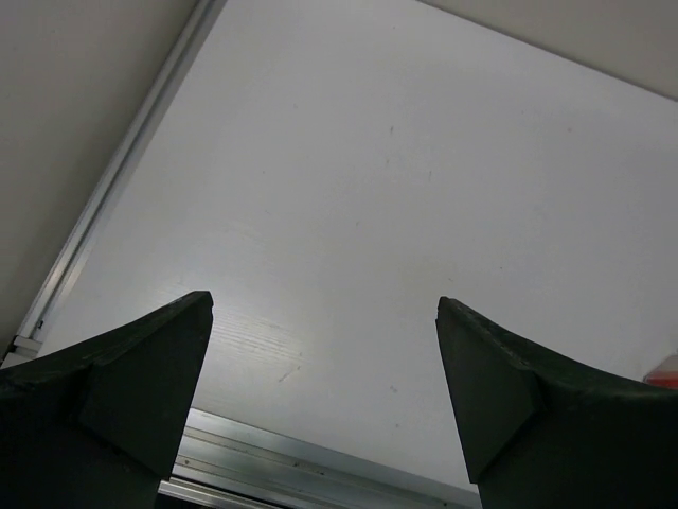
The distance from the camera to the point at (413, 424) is 0.484m.
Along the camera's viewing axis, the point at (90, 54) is 0.477m out.
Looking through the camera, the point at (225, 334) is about 0.481m away.
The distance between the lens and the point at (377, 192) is 0.567m.
